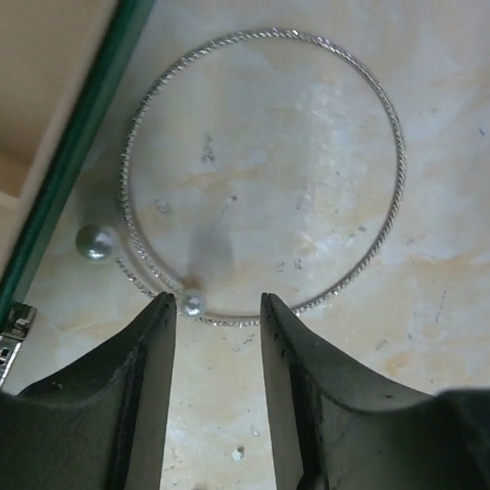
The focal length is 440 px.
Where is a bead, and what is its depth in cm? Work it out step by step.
Location: (96, 242)
Edges: (76, 242), (118, 242)
Apparent size = 118 − 76 = 42 px
True size ≈ 1.5 cm
Distance from the camera = focal length × true size ÷ apparent size = 440 × 1.5 ÷ 42 = 15.7 cm
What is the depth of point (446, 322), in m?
0.195
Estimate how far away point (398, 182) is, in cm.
16.6
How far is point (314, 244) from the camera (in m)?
0.172
